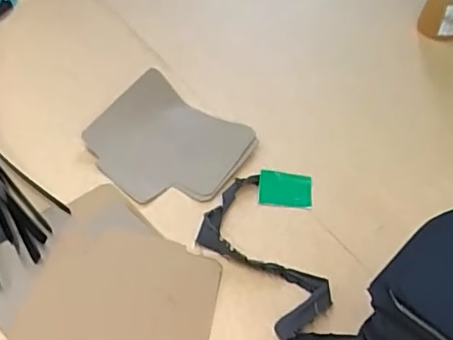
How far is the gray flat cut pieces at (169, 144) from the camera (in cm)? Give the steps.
Endpoints: (112, 103), (220, 190)
True span ~ 16.3 cm
Span in pixels = sqrt((220 - 112)**2 + (190 - 103)**2) = 139 px
Focal length ~ 550 px
Depth = focal length * true span / span in pixels = 550 * 16.3 / 139 = 64.5 cm
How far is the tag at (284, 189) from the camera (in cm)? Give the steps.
Endpoints: (258, 186), (311, 191)
True span ~ 6.0 cm
Span in pixels = sqrt((311 - 258)**2 + (191 - 186)**2) = 53 px
Depth = focal length * true span / span in pixels = 550 * 6.0 / 53 = 62.3 cm
